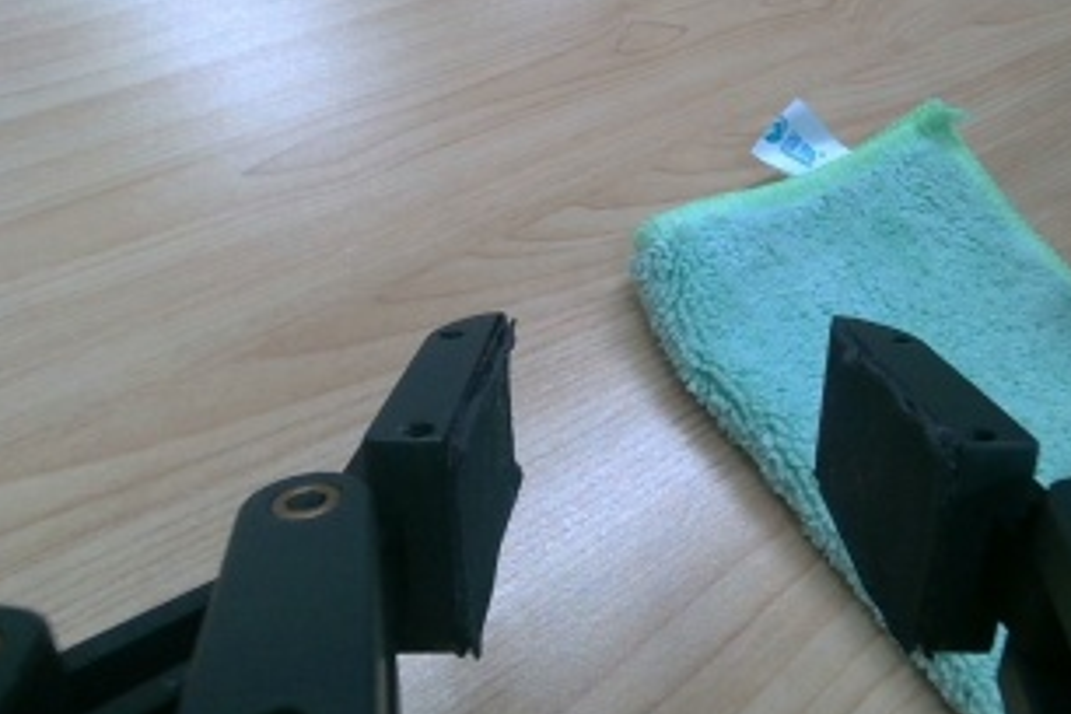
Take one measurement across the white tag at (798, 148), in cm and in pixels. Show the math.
Real size ~ 1.8 cm
Edges: (773, 122), (814, 165)
Apparent size = sqrt((814 - 773)**2 + (165 - 122)**2) = 59 px
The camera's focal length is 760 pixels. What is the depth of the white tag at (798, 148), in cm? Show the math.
Distance = focal length * real size / apparent size = 760 * 1.8 / 59 = 23.2 cm
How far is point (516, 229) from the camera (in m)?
0.206
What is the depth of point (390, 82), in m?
0.228
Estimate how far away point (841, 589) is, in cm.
16.8
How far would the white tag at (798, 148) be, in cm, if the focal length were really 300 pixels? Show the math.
Distance = focal length * real size / apparent size = 300 * 1.8 / 59 = 9.2 cm
